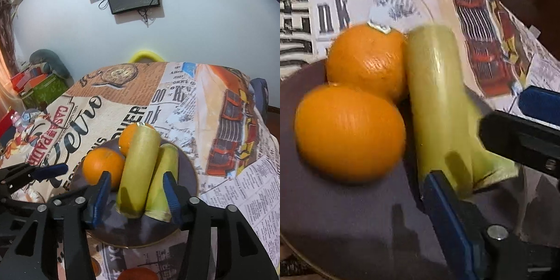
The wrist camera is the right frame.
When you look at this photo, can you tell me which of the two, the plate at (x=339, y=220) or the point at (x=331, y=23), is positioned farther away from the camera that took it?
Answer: the point at (x=331, y=23)
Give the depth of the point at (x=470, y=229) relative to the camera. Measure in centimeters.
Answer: 8.6 cm
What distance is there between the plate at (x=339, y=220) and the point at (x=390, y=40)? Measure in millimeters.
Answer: 121 mm
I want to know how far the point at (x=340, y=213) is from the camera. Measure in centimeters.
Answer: 15.8 cm
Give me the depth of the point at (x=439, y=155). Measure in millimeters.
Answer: 167 mm
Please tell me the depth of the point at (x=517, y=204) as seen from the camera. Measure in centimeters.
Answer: 19.5 cm
